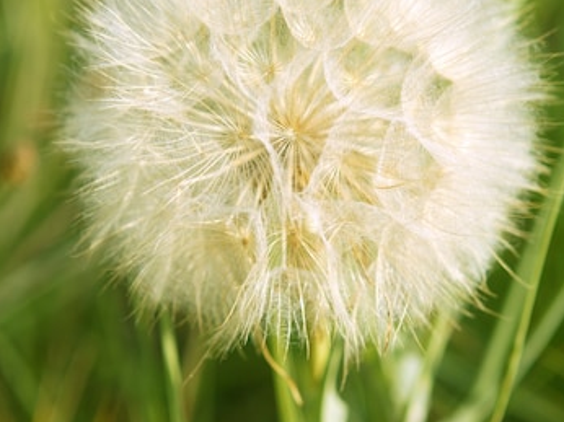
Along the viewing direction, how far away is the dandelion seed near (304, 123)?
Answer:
Roughly 11 inches
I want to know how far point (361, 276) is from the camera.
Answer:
Roughly 11 inches
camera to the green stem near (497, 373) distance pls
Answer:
Roughly 13 inches
